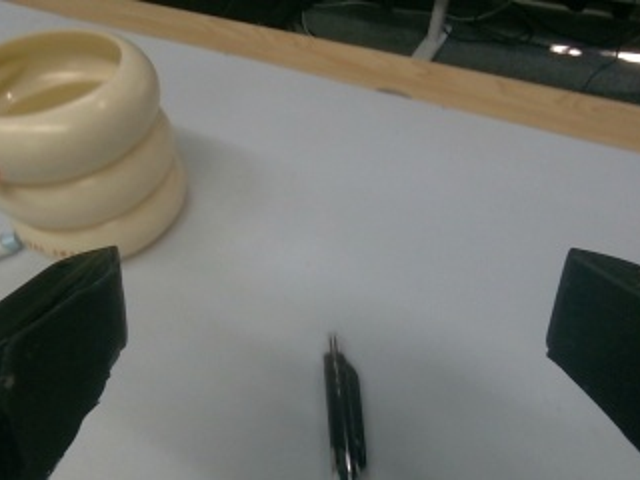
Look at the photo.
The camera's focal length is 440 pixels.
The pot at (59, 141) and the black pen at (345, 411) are 17.1 centimeters apart.
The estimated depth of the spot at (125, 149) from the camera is 20.1 centimeters.
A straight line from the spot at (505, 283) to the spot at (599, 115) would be 22.6 centimeters long.
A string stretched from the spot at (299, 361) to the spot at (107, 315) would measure 15.2 centimeters.
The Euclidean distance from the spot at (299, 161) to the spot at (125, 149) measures 13.1 centimeters.
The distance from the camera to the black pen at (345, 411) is 19.4 centimeters.
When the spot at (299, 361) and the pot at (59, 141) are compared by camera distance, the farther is the spot at (299, 361).
